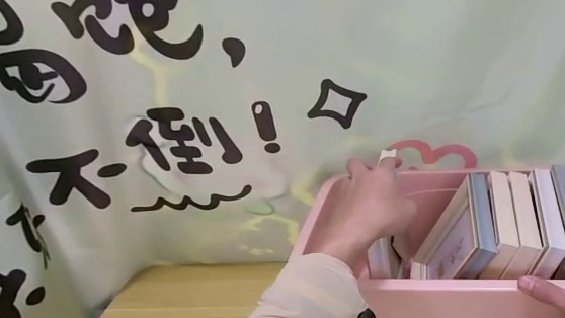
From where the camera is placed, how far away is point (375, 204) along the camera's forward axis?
16.67 inches

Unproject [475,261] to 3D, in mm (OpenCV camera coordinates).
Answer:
(192, 114, 448)

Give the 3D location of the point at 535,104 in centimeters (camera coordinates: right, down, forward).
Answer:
(28.4, -7.3, 50.1)

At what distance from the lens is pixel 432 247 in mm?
606

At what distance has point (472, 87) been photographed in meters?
0.508

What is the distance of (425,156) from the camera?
59.6 centimetres

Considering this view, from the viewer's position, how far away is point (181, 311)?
28.63 inches

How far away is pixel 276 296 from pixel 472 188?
0.950ft

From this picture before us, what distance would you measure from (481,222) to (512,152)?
0.460ft

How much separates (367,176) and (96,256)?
459 millimetres

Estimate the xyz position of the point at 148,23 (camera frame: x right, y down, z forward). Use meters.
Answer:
(-0.130, -0.151, 0.563)

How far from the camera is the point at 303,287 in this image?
1.179ft

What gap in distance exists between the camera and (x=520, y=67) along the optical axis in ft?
1.567

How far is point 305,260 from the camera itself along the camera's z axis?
1.204ft

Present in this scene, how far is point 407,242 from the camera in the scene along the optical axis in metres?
0.653
